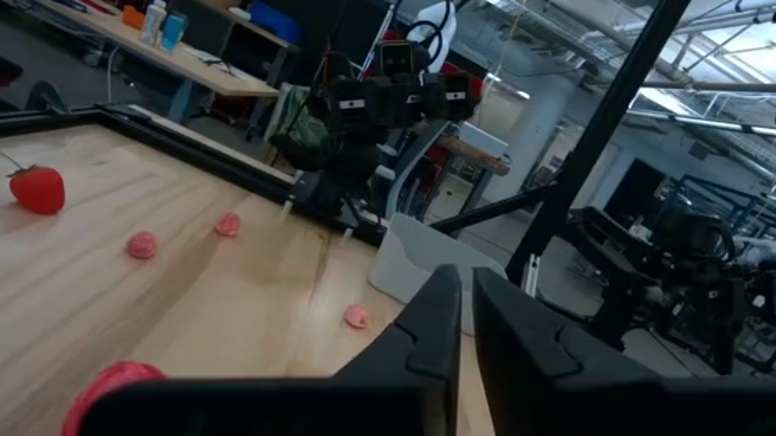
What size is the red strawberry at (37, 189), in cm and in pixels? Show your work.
Actual size: about 4.4 cm
Endpoints: (37, 167), (37, 213)
Size in pixels = 213 - 167 = 46 px
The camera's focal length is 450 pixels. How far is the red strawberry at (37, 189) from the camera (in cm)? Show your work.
Depth = focal length * actual size / size in pixels = 450 * 4.4 / 46 = 43.0 cm
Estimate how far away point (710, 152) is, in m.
5.035
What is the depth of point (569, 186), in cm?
78.8
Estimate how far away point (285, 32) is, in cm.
417.0
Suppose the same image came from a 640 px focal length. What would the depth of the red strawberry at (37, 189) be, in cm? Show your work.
Depth = focal length * actual size / size in pixels = 640 * 4.4 / 46 = 61.2 cm
